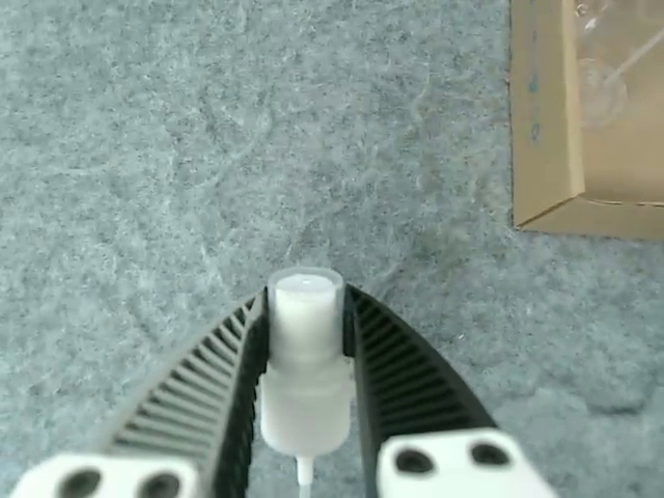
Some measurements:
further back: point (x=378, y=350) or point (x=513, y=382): point (x=513, y=382)
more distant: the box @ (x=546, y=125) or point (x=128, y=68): point (x=128, y=68)
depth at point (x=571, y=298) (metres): 0.21
